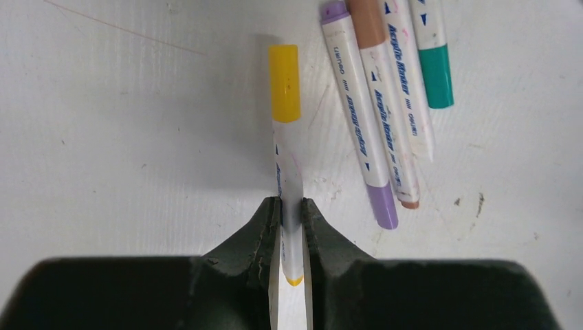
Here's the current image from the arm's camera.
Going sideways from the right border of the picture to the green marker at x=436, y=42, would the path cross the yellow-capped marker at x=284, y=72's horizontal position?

no

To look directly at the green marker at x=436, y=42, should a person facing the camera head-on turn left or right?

left

